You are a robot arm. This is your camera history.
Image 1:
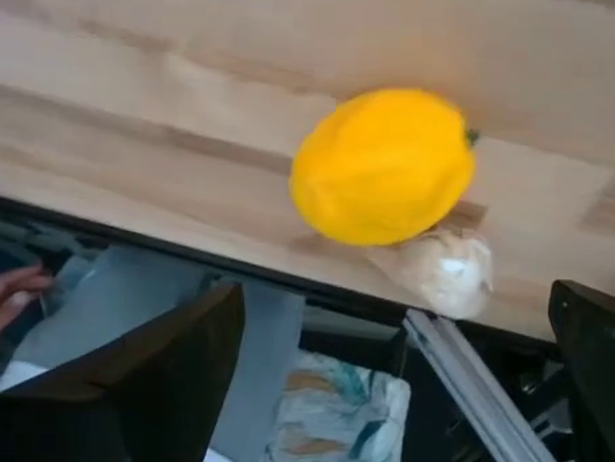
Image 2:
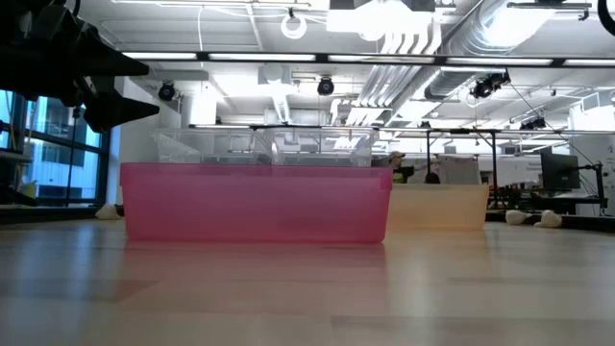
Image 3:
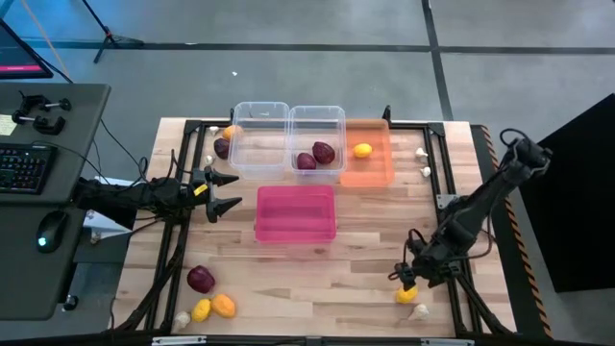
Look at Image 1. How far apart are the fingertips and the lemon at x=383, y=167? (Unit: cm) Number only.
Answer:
4.8
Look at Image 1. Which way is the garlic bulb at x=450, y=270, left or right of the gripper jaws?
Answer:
right
